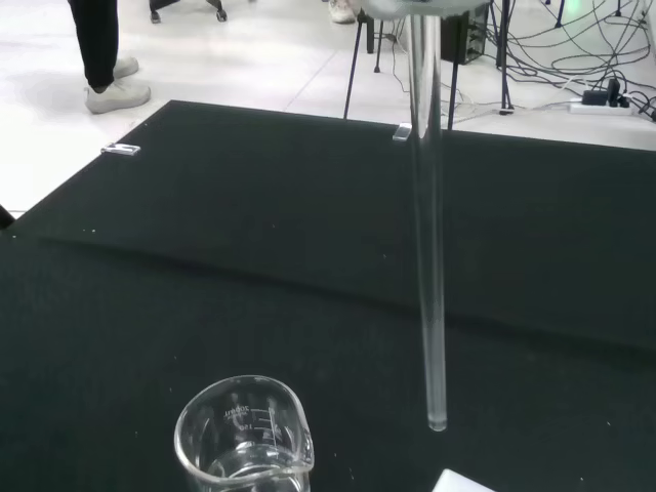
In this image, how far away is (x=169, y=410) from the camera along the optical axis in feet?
1.511

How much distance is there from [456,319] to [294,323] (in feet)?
0.445

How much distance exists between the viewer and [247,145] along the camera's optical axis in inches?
30.90

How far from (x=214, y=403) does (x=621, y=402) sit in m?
0.289

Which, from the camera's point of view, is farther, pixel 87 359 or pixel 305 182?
pixel 305 182

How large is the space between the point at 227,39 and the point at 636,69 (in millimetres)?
1967

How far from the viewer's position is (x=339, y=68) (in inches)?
114.43

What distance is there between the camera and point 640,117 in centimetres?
245.0

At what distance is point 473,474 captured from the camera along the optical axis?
410mm

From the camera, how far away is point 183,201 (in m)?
0.687

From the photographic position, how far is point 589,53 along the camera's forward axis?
2.945 meters

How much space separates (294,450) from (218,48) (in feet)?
10.082

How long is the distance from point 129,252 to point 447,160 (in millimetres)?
370

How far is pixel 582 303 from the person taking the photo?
0.531m

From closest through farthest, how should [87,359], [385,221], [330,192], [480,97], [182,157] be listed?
[87,359] < [385,221] < [330,192] < [182,157] < [480,97]

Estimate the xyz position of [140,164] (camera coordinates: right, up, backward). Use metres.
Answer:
(-0.228, 0.099, -0.756)

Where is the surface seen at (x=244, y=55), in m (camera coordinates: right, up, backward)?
(-0.422, 0.936, -3.074)

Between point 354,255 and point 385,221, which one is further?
point 385,221

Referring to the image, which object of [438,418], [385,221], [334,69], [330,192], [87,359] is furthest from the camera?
[334,69]

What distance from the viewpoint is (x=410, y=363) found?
19.17 inches

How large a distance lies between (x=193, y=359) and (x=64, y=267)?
0.190 metres

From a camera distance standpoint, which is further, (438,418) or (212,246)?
(212,246)

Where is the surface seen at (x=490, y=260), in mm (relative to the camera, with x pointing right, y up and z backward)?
(148, -13, -583)
